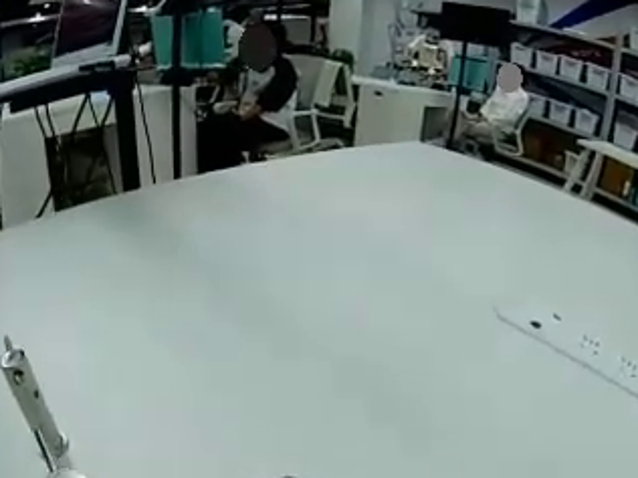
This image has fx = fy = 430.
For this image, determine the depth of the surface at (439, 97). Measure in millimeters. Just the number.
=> 3501
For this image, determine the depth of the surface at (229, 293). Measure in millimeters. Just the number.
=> 326
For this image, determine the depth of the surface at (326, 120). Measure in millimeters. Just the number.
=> 3429
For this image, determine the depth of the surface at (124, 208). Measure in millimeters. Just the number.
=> 477
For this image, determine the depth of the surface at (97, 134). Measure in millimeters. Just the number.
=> 2123
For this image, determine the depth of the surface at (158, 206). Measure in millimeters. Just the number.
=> 487
